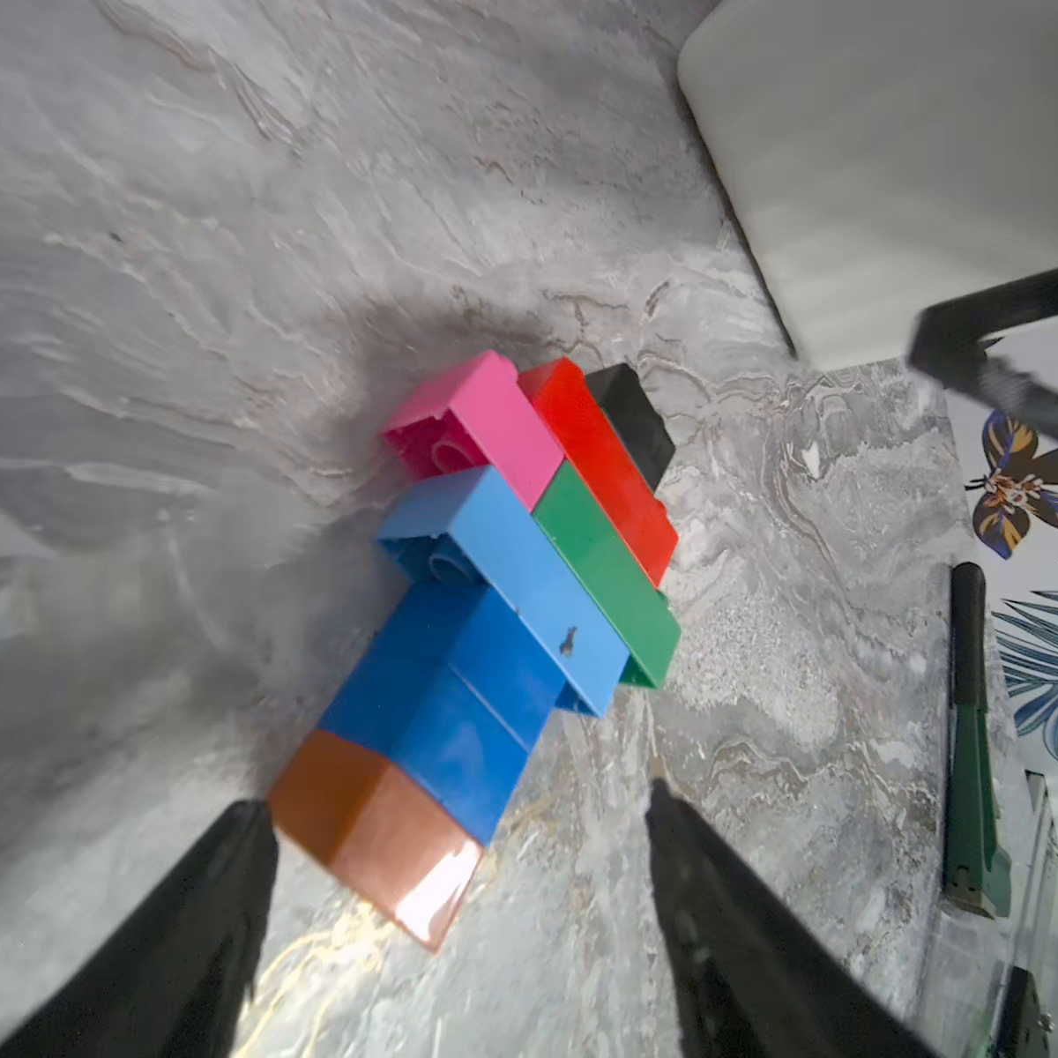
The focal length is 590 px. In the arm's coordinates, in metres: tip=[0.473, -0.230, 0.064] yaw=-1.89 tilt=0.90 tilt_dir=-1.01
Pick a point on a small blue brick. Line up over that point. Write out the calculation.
Small blue brick: pixel (461, 534)
Where the gripper would land: (402, 806)
Error right in the image ≈ 0.012 m
Error up in the image ≈ 0.048 m
Image right, in the arm's axes = (cos(yaw), sin(yaw)) = (cos(-1.89), sin(-1.89)) = (-0.314, -0.949)
Image up, in the arm's axes = (-sin(yaw), cos(yaw)) = (0.949, -0.314)
Move = error right × image right + error up × image up = 0.012 × (-0.314, -0.949) + 0.048 × (0.949, -0.314) = (0.042, -0.026) m
Target = tip + move = (0.473, -0.230) + (0.042, -0.026) = (0.515, -0.256) m
Length of the move = √(0.042² + (-0.026)²) = 0.049 m
Lined up before moving (within 0.02 m)? 0.049 ≥ 0.02, so no
